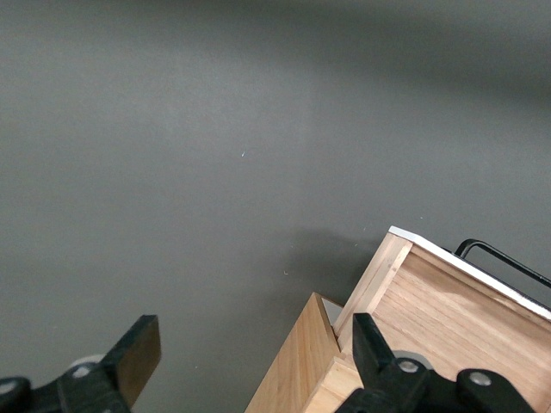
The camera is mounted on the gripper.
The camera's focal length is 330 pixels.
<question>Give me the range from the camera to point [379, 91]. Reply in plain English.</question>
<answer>As far as I can tell, point [379, 91] is 51.5 centimeters from the camera.</answer>
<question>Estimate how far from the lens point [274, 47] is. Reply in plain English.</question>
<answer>The scene depth at point [274, 47] is 50.7 centimeters.</answer>
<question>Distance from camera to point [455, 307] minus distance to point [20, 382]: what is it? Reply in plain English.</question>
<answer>Subtracting the depth of point [20, 382] from that of point [455, 307] gives 31.8 centimeters.</answer>
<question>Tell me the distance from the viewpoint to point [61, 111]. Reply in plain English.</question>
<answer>The photo places point [61, 111] at a depth of 51.7 centimeters.</answer>
